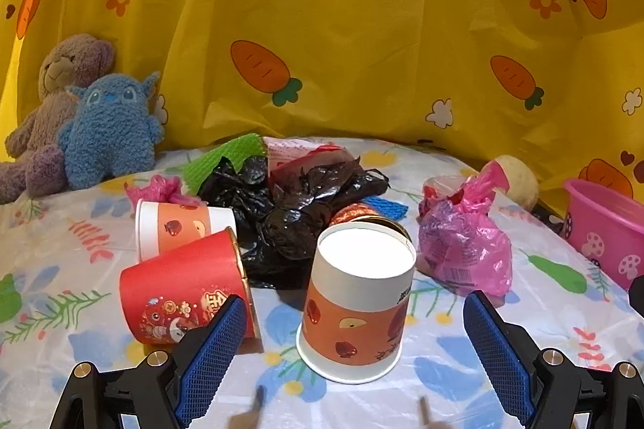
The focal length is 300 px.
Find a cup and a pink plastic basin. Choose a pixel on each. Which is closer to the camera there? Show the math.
Cup: pixel (349, 336), depth ≈ 15.1 cm
Pink plastic basin: pixel (609, 216), depth ≈ 27.4 cm
Comparison: 15.1 < 27.4
Answer: cup
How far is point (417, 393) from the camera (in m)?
0.160
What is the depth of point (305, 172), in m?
0.270
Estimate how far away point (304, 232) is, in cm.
20.2
